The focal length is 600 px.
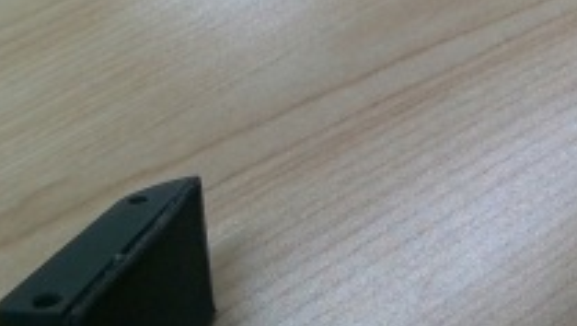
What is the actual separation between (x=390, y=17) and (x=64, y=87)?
0.069 m

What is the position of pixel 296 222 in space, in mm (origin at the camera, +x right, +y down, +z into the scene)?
(2, 11, 109)

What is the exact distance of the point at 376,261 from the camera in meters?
0.103

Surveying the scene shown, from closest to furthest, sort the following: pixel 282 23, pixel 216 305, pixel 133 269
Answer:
pixel 133 269 → pixel 216 305 → pixel 282 23

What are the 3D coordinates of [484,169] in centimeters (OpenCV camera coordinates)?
(3.7, 0.1, 10.7)

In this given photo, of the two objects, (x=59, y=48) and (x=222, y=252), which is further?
(x=59, y=48)

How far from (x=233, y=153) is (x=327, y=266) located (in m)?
0.030

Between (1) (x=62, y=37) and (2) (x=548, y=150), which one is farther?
(1) (x=62, y=37)

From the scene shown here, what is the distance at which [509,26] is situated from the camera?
123 millimetres

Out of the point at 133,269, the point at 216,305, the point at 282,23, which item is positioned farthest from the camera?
the point at 282,23

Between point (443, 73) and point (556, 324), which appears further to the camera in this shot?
point (443, 73)

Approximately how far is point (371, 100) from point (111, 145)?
0.167ft

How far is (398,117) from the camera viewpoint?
11.6 cm

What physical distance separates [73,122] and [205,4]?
3.8 centimetres

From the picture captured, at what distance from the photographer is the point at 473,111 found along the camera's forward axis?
0.373ft

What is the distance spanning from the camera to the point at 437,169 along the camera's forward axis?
4.30 inches

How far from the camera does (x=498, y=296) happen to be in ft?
0.314

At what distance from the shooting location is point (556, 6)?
12.4 centimetres

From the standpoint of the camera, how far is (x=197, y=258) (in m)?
0.087

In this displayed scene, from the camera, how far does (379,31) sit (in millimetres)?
127

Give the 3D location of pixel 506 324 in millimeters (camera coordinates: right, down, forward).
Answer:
(36, 27, 93)

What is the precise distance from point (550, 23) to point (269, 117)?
0.207ft
